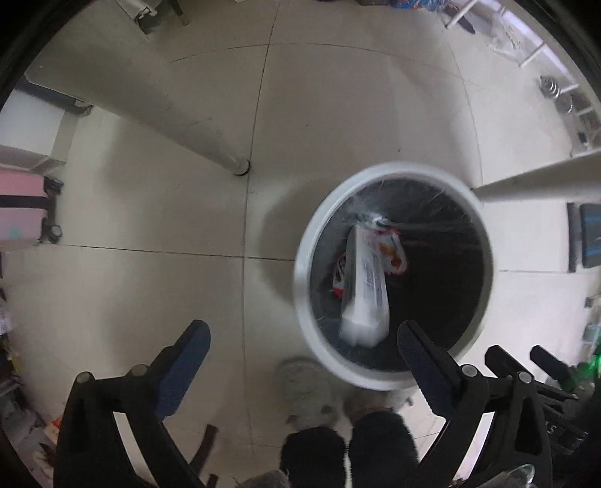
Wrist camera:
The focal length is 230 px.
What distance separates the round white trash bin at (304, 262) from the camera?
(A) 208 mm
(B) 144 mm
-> A
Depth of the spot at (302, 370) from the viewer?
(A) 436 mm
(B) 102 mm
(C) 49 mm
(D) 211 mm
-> A
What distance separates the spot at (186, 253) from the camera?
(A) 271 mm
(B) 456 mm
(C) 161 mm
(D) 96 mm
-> B
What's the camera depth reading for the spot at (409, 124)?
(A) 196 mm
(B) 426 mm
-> B
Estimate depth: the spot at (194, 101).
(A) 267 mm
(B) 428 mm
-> B
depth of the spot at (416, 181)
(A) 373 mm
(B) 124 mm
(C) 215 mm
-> C
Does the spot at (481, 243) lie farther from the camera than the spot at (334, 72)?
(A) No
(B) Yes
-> A
